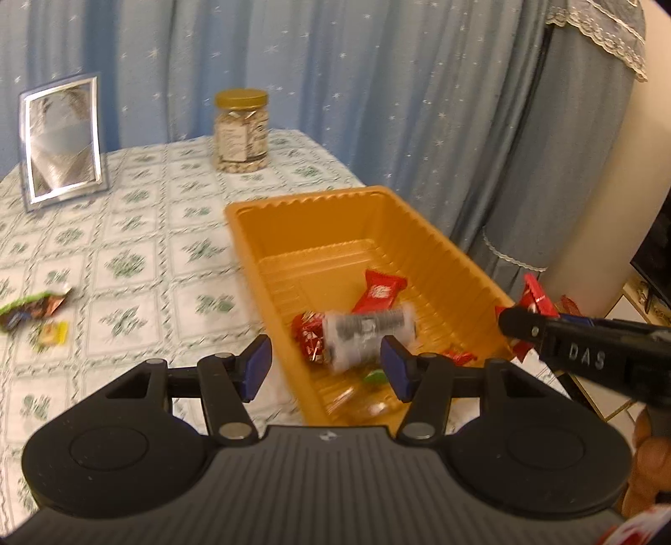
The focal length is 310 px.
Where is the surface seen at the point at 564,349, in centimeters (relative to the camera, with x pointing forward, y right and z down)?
(10.6, 10.6, 3.7)

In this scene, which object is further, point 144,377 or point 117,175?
point 117,175

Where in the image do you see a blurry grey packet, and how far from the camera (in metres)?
(369,331), 0.253 metres

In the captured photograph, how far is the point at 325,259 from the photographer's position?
375 mm

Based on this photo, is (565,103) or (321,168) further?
(565,103)

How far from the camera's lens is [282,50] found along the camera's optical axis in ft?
2.06

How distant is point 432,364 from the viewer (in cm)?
9.5

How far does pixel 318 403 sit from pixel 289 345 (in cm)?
4.6

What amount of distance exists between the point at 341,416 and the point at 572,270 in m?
1.54

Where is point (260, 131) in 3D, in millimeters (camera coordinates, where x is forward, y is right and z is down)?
(497, -115, -229)

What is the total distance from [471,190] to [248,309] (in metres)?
1.23

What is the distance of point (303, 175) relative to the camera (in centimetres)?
53.4

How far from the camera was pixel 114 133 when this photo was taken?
569 mm

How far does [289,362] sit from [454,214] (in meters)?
1.27

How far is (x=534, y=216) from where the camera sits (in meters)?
1.01

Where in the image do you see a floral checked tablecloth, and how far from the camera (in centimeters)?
(126, 260), 32.3 centimeters

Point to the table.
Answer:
(126, 235)

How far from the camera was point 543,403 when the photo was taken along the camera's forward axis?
0.06 metres

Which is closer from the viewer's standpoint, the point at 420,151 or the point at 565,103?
the point at 565,103

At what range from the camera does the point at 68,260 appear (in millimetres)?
301
